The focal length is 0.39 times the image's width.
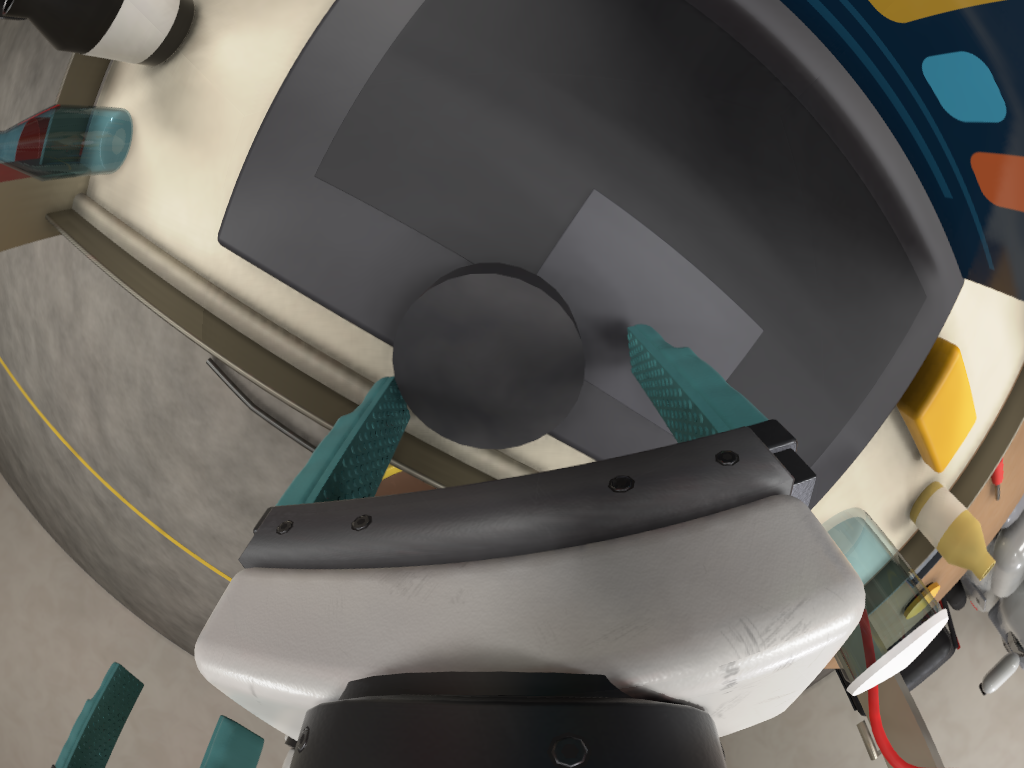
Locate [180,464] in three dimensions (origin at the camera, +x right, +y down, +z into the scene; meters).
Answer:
(-1.492, 0.362, 1.322)

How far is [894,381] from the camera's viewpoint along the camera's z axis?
199mm

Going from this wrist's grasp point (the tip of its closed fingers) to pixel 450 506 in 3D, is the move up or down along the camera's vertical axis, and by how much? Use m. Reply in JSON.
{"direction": "down", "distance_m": 0.028}

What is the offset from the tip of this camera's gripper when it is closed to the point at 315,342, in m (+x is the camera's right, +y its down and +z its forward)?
(-0.119, -0.020, 0.032)

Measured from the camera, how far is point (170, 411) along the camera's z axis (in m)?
1.21

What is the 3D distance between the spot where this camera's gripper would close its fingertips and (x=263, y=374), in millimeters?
137

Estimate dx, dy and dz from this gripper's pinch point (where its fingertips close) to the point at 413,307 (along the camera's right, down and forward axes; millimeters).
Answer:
(-42, -27, -25)

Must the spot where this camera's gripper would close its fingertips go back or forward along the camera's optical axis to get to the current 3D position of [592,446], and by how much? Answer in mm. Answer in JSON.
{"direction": "forward", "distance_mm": 33}

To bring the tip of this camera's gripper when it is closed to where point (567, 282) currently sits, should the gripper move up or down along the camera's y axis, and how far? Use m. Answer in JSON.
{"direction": "up", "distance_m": 0.043}

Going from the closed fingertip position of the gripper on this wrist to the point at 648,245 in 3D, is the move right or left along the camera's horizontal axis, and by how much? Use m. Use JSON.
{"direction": "right", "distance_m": 0.063}

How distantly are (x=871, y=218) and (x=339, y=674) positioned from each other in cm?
30.1

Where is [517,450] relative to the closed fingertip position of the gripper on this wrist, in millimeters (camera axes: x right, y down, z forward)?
(3, 46, 61)

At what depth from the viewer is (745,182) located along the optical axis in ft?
0.51

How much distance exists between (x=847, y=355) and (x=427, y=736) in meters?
0.28

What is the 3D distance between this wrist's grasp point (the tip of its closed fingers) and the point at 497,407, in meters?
0.02

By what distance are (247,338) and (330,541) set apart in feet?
0.63

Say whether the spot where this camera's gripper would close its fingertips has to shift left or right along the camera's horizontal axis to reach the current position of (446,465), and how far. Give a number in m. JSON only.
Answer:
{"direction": "left", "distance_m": 0.038}

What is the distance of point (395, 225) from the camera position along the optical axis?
0.561ft

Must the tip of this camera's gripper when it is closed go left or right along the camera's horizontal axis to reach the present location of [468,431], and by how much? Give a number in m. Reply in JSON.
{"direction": "left", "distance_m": 0.021}

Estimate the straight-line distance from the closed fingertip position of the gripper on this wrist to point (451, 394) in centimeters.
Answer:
3.3
